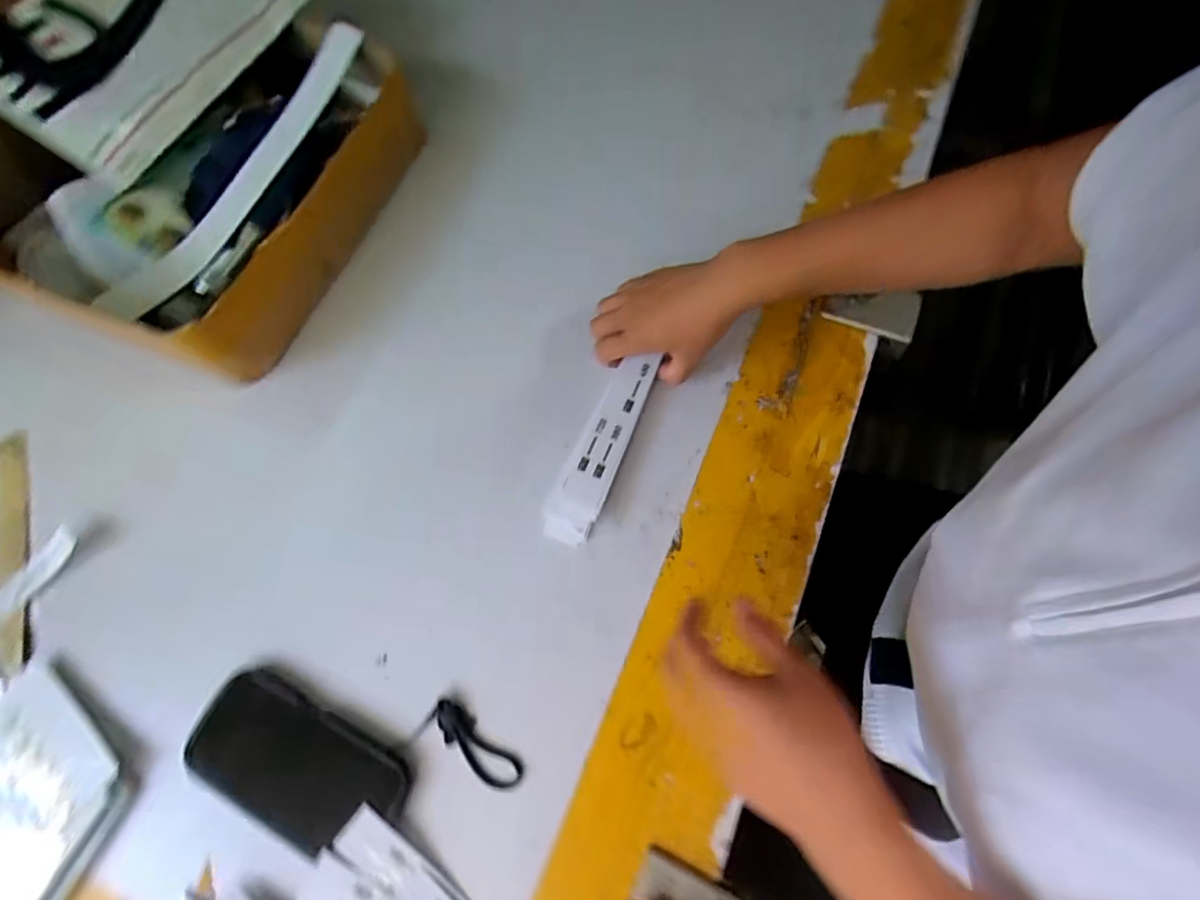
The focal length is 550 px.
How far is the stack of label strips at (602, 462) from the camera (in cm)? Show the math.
Edge pixels: (651, 354), (558, 541)
Actual size ≈ 18.0 cm
Apparent size = √((651 − 558)² + (541 − 354)²) = 209 px
Distance from the camera = focal length × actual size / apparent size = 550 × 18.0 / 209 = 47.4 cm
